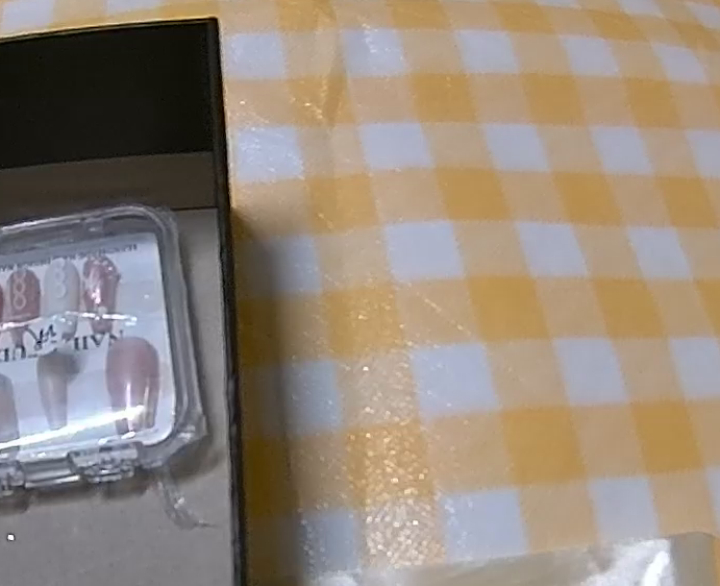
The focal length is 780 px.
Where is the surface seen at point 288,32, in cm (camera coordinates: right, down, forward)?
(-2.2, -8.8, 25.3)

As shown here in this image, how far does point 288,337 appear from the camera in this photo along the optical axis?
0.198 meters

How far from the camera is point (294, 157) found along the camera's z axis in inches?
8.94

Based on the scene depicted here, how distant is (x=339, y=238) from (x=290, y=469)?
6.7cm

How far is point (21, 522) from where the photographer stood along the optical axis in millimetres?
164

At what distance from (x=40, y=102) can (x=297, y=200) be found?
0.076 metres

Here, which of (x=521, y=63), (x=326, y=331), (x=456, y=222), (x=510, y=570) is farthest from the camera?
(x=521, y=63)

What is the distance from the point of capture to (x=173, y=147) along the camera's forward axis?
0.196 meters

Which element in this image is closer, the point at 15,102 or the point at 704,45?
the point at 15,102

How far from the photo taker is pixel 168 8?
0.836ft

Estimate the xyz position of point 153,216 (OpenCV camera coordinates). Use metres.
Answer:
(-0.055, -0.022, 0.206)

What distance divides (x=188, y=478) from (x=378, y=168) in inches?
4.21

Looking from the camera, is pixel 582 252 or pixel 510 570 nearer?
pixel 510 570

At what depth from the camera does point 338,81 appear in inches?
9.62

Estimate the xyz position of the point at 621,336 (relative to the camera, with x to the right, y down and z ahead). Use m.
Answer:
(0.074, 0.010, 0.213)

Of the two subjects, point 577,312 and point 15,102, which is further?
point 577,312

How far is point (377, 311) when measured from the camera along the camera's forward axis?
20.5 centimetres

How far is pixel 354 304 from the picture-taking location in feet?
0.672

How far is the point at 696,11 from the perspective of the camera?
299 mm

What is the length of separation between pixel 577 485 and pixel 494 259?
67mm

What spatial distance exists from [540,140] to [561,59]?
0.042m

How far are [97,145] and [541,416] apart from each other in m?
0.133

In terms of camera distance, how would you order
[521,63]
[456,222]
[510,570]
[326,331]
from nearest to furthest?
[510,570]
[326,331]
[456,222]
[521,63]
